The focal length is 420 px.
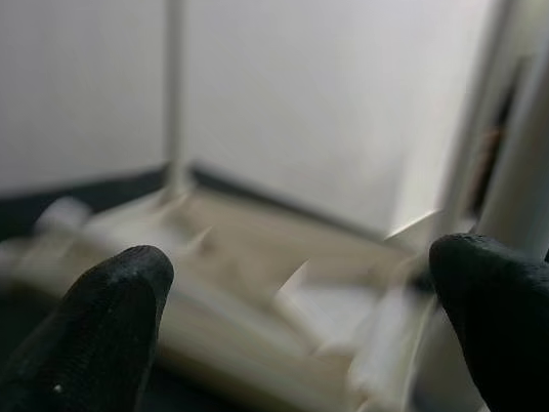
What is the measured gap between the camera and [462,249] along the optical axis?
87 millimetres

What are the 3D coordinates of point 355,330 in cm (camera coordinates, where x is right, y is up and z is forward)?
(8.0, -12.1, 40.5)

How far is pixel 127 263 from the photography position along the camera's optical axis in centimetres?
8.2

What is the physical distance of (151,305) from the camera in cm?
8.7

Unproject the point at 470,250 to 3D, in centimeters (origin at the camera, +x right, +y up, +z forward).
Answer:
(4.0, -0.9, 8.5)

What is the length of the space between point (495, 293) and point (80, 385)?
6.9 cm

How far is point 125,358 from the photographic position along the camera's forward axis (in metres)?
0.072

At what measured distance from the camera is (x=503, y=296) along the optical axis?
0.072 metres

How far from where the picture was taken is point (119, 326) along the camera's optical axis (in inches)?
2.77

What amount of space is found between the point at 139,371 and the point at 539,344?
0.231 feet

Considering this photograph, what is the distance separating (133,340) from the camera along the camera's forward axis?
0.077 m

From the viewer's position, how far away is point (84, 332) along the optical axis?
0.063 m

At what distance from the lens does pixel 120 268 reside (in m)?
0.079

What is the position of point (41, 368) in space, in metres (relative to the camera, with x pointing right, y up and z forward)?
(-0.032, -0.022, 0.057)

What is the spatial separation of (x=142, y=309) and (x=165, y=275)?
1.5 centimetres
